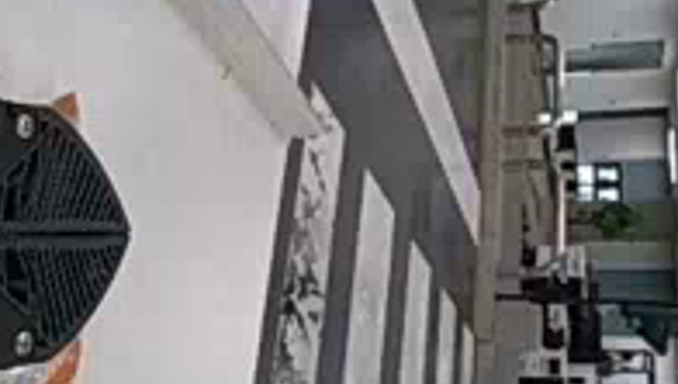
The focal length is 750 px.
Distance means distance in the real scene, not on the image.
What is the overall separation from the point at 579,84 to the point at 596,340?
16.091ft

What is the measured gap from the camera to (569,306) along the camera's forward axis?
9.14 m

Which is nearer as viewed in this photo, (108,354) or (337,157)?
(108,354)

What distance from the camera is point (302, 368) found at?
9.028 feet

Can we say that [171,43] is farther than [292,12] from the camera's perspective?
No

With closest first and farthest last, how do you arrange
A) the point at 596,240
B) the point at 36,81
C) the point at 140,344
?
the point at 36,81
the point at 140,344
the point at 596,240

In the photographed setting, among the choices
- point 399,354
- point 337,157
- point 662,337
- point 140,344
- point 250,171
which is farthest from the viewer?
point 662,337

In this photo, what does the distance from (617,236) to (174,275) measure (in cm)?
1270.7

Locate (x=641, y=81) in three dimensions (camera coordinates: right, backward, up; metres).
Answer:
(5.032, -12.482, 1.832)

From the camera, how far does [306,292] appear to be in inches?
110.38

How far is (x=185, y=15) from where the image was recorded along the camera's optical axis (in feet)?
1.91

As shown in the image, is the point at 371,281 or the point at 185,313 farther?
the point at 371,281

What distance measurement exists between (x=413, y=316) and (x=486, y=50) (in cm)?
375.8

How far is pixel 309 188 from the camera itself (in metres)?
2.87

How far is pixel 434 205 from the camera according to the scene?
16.516 ft

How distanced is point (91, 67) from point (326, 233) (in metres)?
2.58

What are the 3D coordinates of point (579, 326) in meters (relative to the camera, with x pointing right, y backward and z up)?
(3.048, -9.397, -1.717)

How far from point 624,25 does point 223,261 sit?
508.91 inches

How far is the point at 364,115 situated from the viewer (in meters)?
3.59

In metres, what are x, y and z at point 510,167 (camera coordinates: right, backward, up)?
(1.716, -7.528, 0.236)

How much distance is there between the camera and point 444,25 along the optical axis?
5570 millimetres

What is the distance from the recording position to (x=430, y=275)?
4816mm

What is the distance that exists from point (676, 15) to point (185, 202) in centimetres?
1290.2
